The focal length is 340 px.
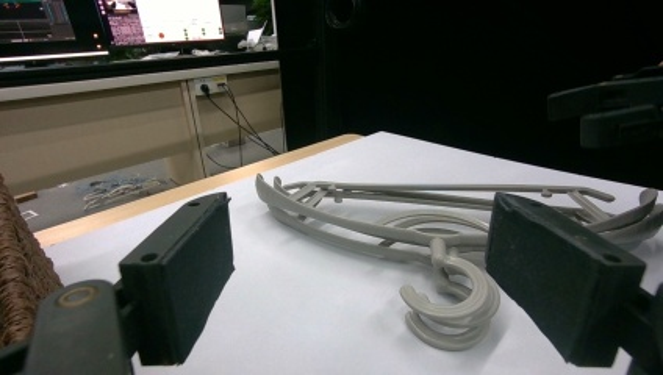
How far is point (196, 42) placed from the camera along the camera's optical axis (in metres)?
1.856

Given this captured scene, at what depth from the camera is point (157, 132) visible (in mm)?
1556

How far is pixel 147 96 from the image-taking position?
147.5 centimetres

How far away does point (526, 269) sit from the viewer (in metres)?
0.084

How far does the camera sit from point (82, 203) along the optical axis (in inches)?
74.51

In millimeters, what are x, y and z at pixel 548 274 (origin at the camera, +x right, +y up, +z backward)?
(49, -20, -77)

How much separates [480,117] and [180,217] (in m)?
1.042

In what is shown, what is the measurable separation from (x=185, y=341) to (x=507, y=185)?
1.450 feet

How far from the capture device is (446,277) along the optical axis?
294 mm

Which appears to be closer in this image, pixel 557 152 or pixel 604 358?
pixel 604 358

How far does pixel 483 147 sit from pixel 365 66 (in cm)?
54.6

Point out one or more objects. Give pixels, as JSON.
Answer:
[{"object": "hangers", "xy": [407, 227]}]

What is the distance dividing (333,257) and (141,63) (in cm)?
138.7

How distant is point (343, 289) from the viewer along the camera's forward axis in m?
0.304

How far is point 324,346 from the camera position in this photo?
251 mm

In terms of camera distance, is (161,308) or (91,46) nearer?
(161,308)

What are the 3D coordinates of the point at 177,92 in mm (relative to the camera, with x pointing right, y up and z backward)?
(-707, 433, -1547)

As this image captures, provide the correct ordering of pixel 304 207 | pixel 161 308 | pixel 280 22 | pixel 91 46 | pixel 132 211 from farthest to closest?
pixel 91 46 > pixel 280 22 > pixel 132 211 > pixel 304 207 > pixel 161 308
